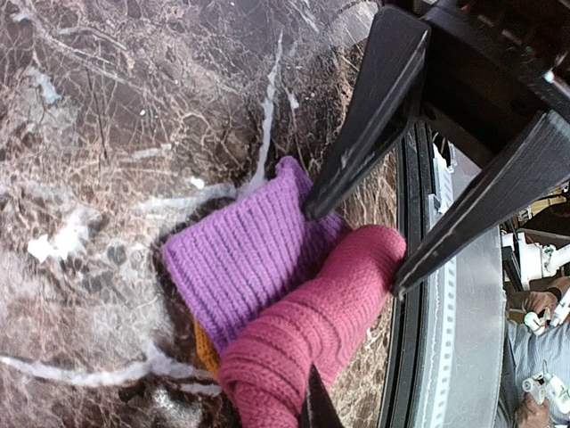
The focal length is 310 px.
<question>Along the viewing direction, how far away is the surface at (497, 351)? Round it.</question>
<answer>Around 41 centimetres</answer>
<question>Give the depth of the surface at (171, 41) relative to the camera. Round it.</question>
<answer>Around 10 centimetres</answer>
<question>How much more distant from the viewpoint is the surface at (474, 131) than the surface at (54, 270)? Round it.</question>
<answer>Around 5 centimetres</answer>
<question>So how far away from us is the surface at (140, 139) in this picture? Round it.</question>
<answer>Around 9 centimetres</answer>
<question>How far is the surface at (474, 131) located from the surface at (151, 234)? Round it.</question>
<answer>Around 13 centimetres</answer>
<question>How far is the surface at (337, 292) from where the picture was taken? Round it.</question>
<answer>Around 9 centimetres</answer>
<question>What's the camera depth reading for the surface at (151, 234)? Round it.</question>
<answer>Around 9 centimetres</answer>
